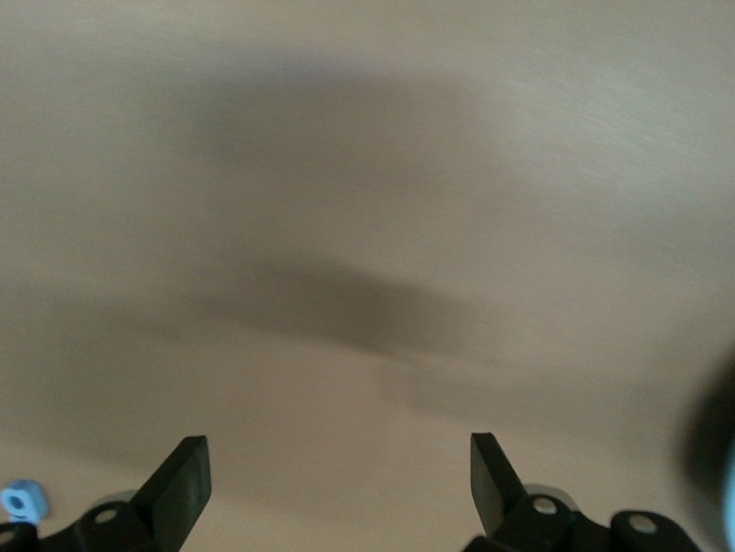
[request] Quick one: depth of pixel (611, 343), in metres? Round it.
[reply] Its depth is about 0.21 metres.
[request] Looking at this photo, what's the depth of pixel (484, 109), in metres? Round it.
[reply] About 0.18 metres.
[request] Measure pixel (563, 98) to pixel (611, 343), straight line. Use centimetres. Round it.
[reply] Approximately 11 centimetres.
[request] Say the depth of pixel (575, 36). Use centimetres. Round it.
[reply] I'd estimate 17 centimetres.
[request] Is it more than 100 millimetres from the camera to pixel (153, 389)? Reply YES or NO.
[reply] YES
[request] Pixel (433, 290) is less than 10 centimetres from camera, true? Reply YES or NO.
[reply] NO
